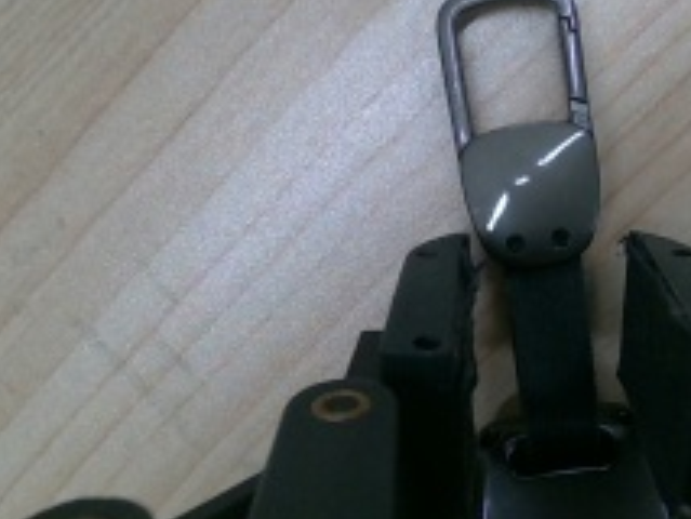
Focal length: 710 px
point <283, 293> camera range - 125 millimeters
point <536, 154> depth from viewpoint - 87 millimeters
nearer item, point <491, 69> vs point <66, 180> - Point <491, 69>
farther from camera (point <251, 56> vs point <588, 368>) - Point <251, 56>
measured depth of point <231, 387> - 130 millimeters
